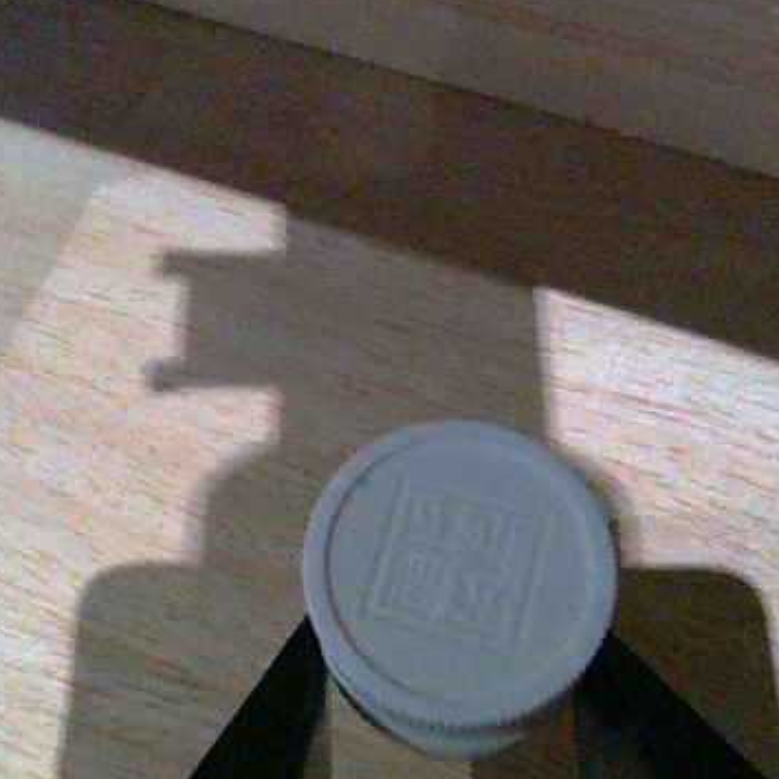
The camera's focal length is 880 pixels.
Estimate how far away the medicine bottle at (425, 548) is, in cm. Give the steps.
True span ≈ 2.9 cm
Endpoints: (343, 466), (567, 690)
Span in the image = sqrt((567 - 343)^2 + (690 - 466)^2) = 317 px
Depth = focal length * true span / span in the image = 880 * 2.9 / 317 = 8.1 cm
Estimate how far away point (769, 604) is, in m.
0.132
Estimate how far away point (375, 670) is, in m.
0.077
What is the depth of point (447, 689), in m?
0.077
